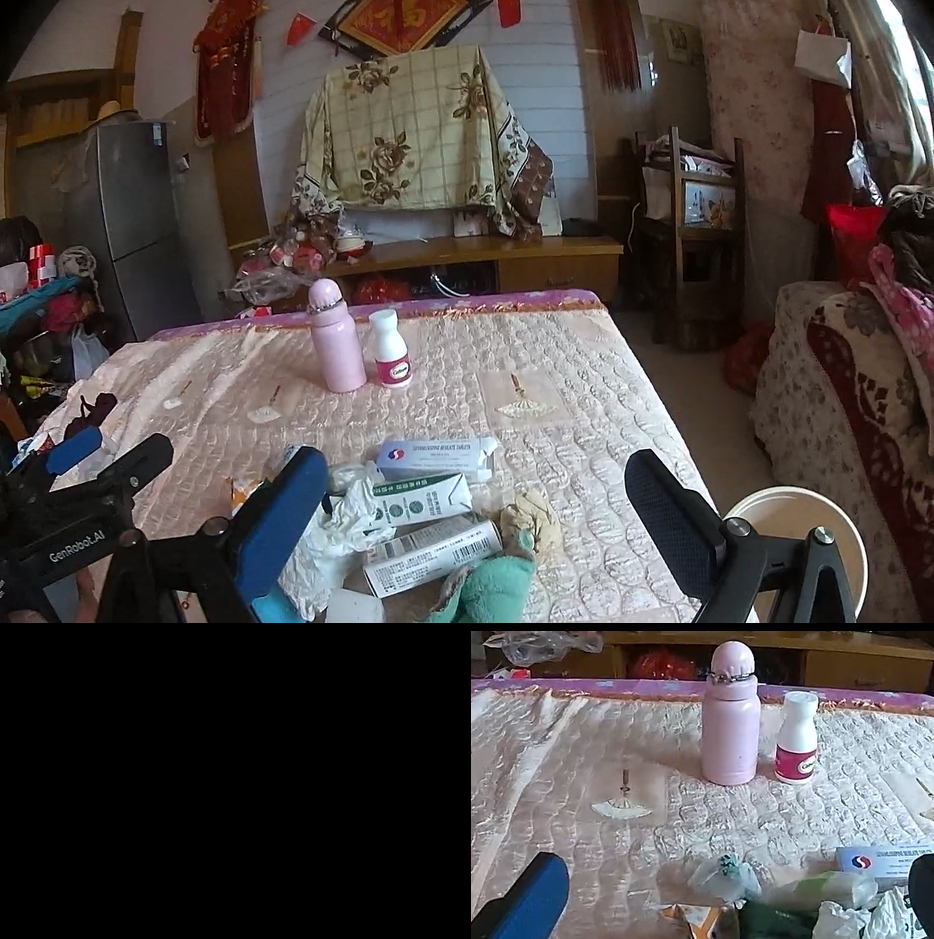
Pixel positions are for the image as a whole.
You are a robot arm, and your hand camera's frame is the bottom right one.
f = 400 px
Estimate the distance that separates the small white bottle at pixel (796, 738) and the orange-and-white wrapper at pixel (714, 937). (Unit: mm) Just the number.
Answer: 273
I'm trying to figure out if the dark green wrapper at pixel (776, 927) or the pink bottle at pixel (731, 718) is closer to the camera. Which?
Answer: dark green wrapper
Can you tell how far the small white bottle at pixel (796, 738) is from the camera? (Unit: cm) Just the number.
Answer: 46.5
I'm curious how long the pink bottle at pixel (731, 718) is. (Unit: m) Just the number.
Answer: 0.171
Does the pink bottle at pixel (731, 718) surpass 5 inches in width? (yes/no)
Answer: No.
